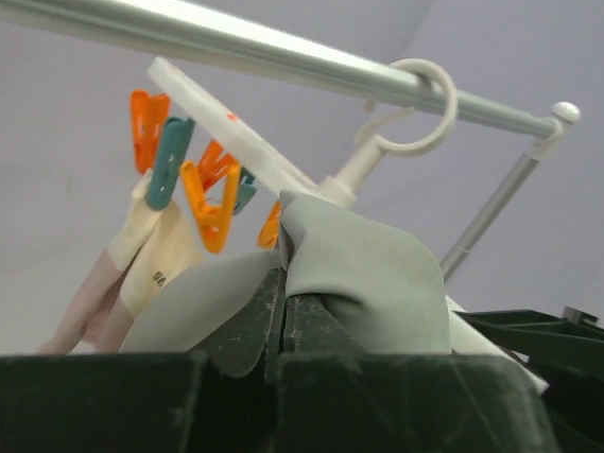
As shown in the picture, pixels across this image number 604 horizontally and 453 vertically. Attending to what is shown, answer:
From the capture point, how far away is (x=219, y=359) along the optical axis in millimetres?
72

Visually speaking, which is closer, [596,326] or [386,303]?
[386,303]

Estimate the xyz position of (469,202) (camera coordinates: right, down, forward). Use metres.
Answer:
(0.291, -0.042, 0.717)

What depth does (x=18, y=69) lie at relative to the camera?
1.028 ft

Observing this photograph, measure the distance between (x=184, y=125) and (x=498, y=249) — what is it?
2.070ft

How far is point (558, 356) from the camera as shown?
20.0 cm

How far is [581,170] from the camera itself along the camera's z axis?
619 mm

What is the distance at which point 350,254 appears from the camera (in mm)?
128

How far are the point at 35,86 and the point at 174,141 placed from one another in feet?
0.592

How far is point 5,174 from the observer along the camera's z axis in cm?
35.2

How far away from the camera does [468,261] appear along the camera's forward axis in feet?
2.426

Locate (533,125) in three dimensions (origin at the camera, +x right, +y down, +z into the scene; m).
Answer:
(0.222, -0.097, 0.395)

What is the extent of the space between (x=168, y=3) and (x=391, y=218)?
71.2 cm

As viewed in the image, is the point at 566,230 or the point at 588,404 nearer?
the point at 588,404

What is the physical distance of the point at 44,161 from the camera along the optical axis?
1.216ft

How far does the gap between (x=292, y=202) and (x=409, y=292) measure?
1.91 inches

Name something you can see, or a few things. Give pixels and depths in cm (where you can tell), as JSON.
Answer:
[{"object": "hook", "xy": [420, 111]}, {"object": "pink garment", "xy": [123, 280], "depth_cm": 25.8}]
